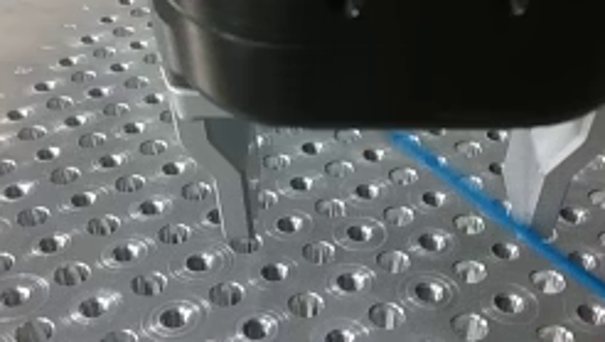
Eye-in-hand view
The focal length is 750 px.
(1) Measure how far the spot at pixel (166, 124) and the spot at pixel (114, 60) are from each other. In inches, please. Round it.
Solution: approx. 2 inches
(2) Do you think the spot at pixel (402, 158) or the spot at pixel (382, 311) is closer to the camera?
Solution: the spot at pixel (382, 311)
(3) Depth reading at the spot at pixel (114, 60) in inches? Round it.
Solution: approx. 11 inches
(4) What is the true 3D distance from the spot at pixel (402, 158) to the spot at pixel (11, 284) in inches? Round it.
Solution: approx. 5 inches
